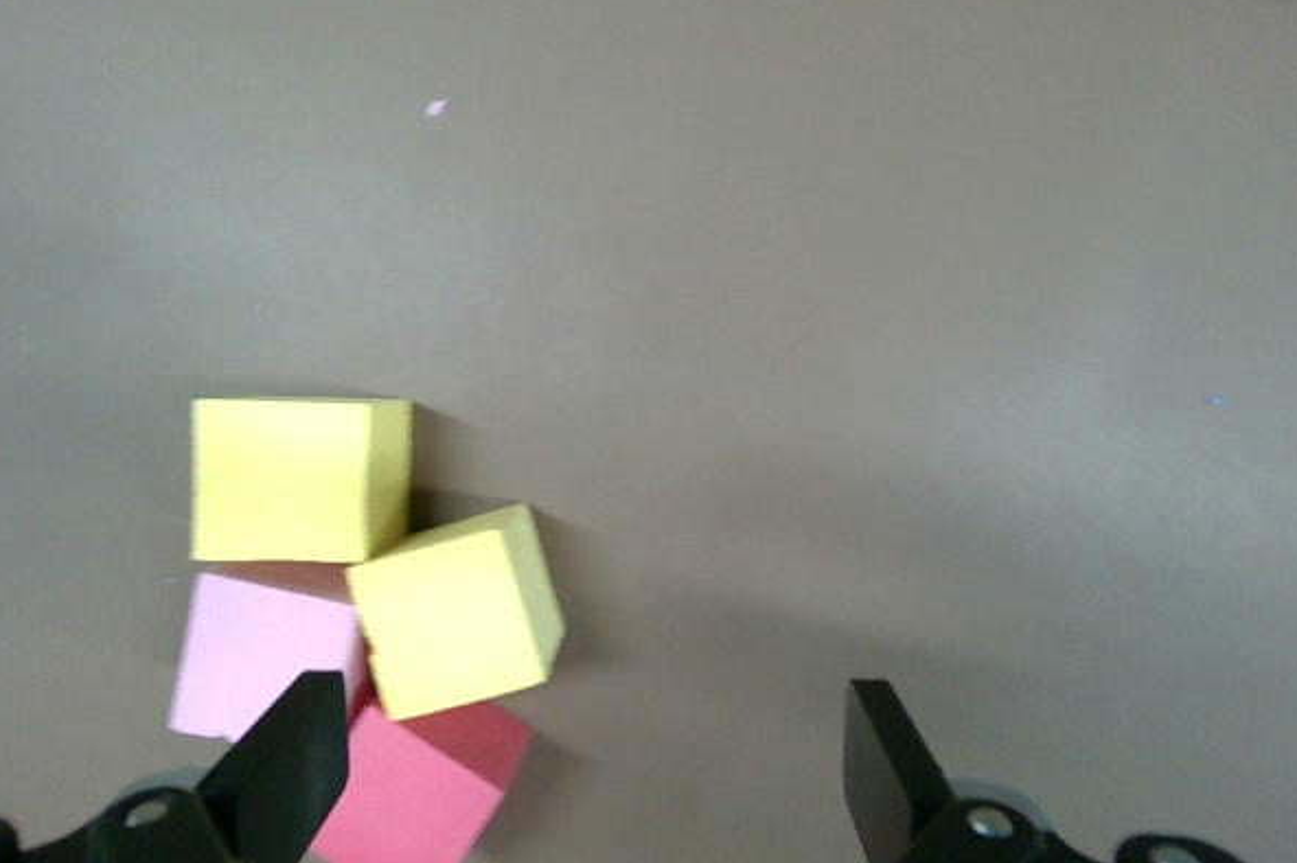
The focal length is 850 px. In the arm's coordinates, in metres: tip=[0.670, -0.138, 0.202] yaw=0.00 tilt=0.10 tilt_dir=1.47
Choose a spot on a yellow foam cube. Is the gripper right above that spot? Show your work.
Yellow foam cube: pixel (296, 478)
Going straight down, the gripper lands at: (624, 548)
Offset right in the image ≈ -0.118 m
Offset up in the image ≈ 0.038 m
Image right, in the arm's axes = (cos(yaw), sin(yaw)) = (cos(0.00), sin(0.00)) = (1.000, 0.000)
Image up, in the arm's axes = (-sin(yaw), cos(yaw)) = (0.000, 1.000)
Move = offset right * image right + offset up * image up = -0.118 * (1.000, 0.000) + 0.038 * (0.000, 1.000) = (-0.118, 0.038) m
Target = tip + move = (0.670, -0.138) + (-0.118, 0.038) = (0.552, -0.100) m
Distance to move = sqrt((-0.118)^2 + 0.038^2) = 0.124 m
Lined up (within 0.02 m)? 0.124 >= 0.02, so no
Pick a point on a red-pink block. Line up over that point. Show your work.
Red-pink block: pixel (432, 776)
Going straight down, the gripper lands at: (624, 548)
Offset right in the image ≈ -0.071 m
Offset up in the image ≈ -0.074 m
Image right, in the arm's axes = (cos(yaw), sin(yaw)) = (cos(0.00), sin(0.00)) = (1.000, 0.000)
Image up, in the arm's axes = (-sin(yaw), cos(yaw)) = (0.000, 1.000)
Move = offset right * image right + offset up * image up = -0.071 * (1.000, 0.000) + (-0.074) * (0.000, 1.000) = (-0.071, -0.074) m
Target = tip + move = (0.670, -0.138) + (-0.071, -0.074) = (0.599, -0.212) m
Distance to move = sqrt((-0.071)^2 + (-0.074)^2) = 0.103 m
Already lined up (within 0.02 m)? 0.103 >= 0.02, so no
